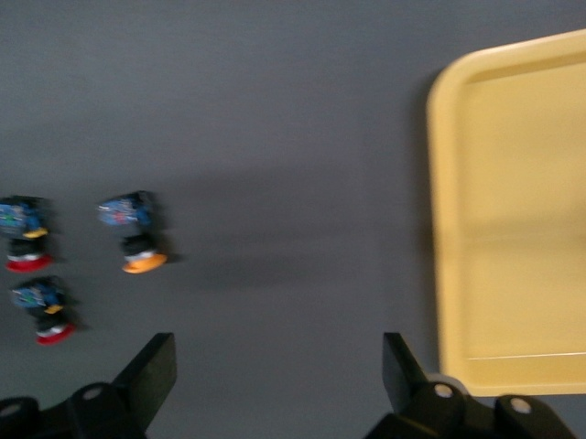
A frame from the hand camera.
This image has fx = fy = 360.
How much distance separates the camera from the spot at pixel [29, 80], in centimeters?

33.2 centimeters

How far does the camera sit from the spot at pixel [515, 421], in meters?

0.090 meters

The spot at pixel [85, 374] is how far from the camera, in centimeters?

48.1 centimeters

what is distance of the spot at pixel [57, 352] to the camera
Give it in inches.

18.6 inches

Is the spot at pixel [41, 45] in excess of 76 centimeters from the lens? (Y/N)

N

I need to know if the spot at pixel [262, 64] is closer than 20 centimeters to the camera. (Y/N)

N

